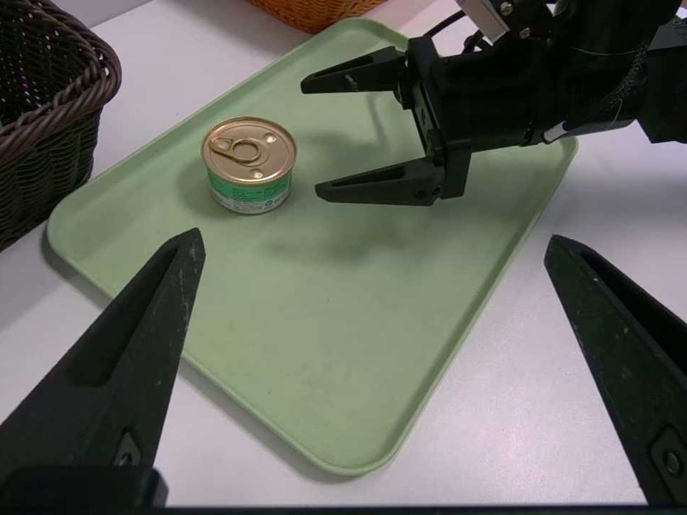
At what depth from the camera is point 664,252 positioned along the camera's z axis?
0.377 meters

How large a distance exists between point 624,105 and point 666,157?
216mm

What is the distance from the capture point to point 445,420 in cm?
27.6

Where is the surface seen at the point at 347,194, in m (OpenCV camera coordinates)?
(0.002, -0.038, 0.279)

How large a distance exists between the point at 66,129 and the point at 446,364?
0.259m

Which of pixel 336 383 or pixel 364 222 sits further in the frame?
pixel 364 222

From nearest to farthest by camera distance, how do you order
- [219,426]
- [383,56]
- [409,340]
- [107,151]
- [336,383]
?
[219,426]
[336,383]
[409,340]
[383,56]
[107,151]

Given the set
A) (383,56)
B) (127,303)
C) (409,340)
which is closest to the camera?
(127,303)

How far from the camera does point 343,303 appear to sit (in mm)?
309

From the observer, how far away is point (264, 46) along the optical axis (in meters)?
0.456

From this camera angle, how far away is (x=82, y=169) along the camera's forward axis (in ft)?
1.019

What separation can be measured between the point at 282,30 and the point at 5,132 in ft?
1.053

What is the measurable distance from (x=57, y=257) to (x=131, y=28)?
26.6cm

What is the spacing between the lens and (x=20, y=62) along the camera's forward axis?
1.010ft

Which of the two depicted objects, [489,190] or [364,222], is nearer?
[364,222]

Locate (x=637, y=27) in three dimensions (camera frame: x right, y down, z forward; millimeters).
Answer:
(152, -119, 238)

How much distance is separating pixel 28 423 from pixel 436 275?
288mm

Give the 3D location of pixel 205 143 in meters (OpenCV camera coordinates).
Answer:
(-0.096, -0.080, 0.322)

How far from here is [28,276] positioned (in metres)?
0.291

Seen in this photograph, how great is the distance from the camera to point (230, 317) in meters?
0.292

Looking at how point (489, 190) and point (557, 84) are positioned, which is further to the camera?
point (489, 190)

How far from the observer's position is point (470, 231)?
358mm

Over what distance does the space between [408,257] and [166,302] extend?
256 millimetres
